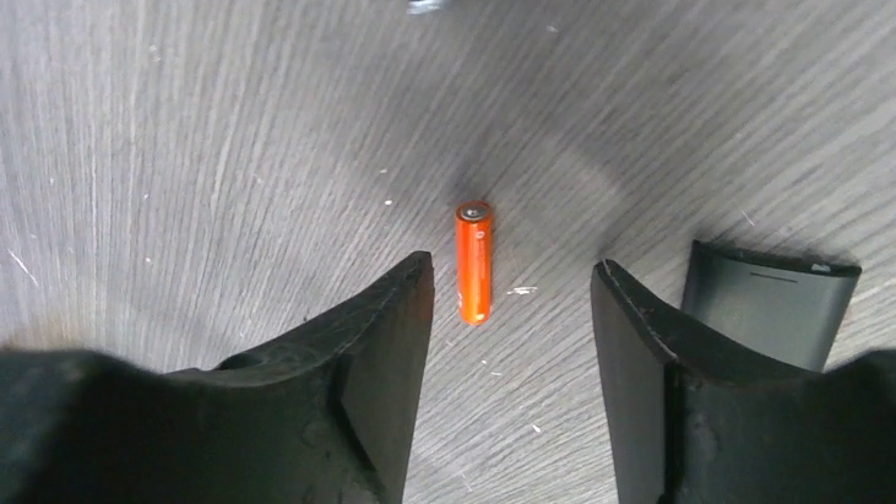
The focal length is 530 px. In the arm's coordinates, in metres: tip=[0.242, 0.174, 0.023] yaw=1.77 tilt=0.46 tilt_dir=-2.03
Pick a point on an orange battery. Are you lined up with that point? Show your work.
Orange battery: at (474, 210)
Going straight down, the gripper lands at: (527, 245)
Gap right in the picture: about -0.016 m
Gap up in the picture: about 0.011 m
Picture right, in the arm's axes = (cos(yaw), sin(yaw)) = (cos(1.77), sin(1.77)) = (-0.198, 0.980)
Picture up, in the arm's axes = (-sin(yaw), cos(yaw)) = (-0.980, -0.198)
Move = gap right * picture right + gap up * picture up = -0.016 * (-0.198, 0.980) + 0.011 * (-0.980, -0.198) = (-0.008, -0.018) m
Goal = tip + move = (0.242, 0.174) + (-0.008, -0.018) = (0.234, 0.156) m
Length of the move = sqrt((-0.008)^2 + (-0.018)^2) = 0.01970 m
Lined up (within 0.02 m)? 0.01970 < 0.02, so yes
